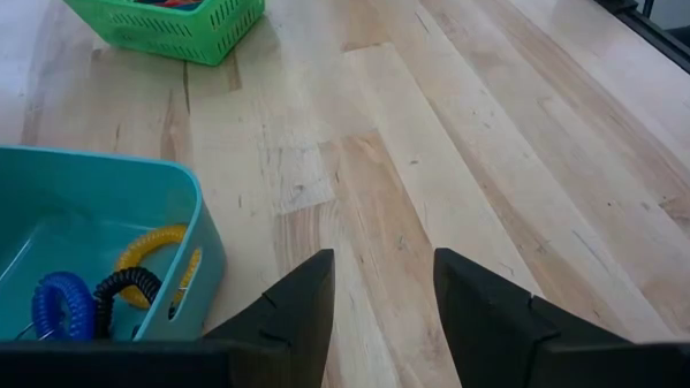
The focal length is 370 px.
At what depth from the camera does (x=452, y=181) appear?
0.232 meters

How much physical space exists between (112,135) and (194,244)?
172 mm

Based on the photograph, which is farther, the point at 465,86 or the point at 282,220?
the point at 465,86

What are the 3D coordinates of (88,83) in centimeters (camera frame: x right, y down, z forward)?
(-22.1, -9.5, 32.3)

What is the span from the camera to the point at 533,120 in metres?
0.254

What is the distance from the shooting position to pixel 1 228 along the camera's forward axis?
8.67 inches

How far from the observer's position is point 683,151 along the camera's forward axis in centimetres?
22.9

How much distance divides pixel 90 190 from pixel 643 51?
0.399 meters

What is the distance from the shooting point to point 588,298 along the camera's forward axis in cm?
18.5

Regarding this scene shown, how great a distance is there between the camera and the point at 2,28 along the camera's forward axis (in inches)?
15.31

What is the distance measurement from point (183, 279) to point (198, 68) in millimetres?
216

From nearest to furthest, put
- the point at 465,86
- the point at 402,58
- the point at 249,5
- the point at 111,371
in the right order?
the point at 111,371 < the point at 465,86 < the point at 402,58 < the point at 249,5

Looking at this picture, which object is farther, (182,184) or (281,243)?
(281,243)

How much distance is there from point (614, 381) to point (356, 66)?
0.291 meters

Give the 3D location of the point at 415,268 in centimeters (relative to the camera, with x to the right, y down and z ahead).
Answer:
(3.8, 4.1, 20.3)

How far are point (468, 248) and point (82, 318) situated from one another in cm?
19.9

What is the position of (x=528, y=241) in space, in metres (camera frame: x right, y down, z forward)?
(0.102, 0.026, 0.205)

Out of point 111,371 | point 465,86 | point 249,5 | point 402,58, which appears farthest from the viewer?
point 249,5

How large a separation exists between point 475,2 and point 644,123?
7.09 inches

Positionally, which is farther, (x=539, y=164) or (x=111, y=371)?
(x=539, y=164)

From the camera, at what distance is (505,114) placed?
25.9 centimetres

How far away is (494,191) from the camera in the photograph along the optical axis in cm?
22.5

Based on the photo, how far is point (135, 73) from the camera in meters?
0.325
